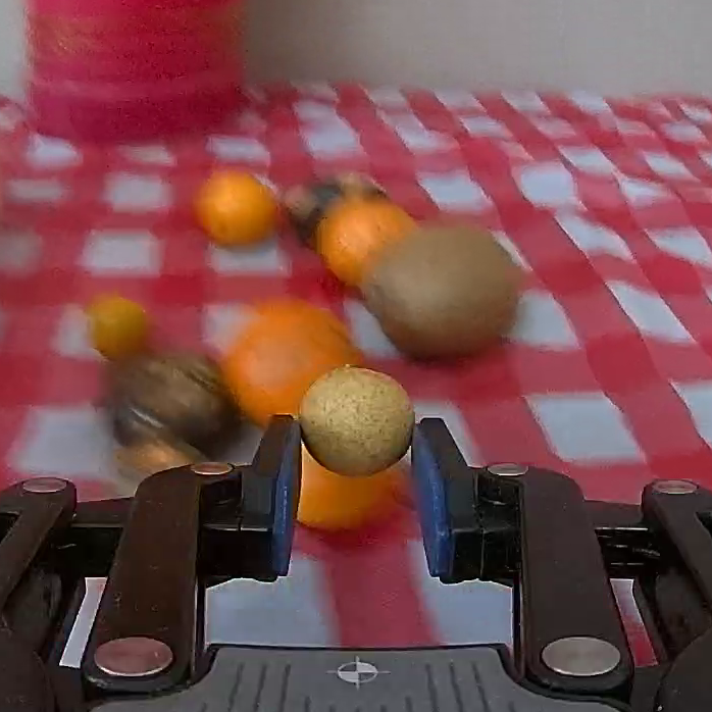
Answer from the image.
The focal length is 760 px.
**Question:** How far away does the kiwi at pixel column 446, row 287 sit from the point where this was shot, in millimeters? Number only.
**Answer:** 261

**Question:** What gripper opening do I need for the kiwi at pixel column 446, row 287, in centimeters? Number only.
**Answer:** 5.5

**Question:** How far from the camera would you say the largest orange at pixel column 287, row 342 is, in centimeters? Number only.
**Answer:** 21.6

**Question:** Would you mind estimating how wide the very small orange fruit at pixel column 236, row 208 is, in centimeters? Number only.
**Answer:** 3.7

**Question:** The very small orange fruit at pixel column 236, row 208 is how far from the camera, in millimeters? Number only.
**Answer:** 329

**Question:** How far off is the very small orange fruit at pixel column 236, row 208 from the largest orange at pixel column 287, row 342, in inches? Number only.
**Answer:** 5.0

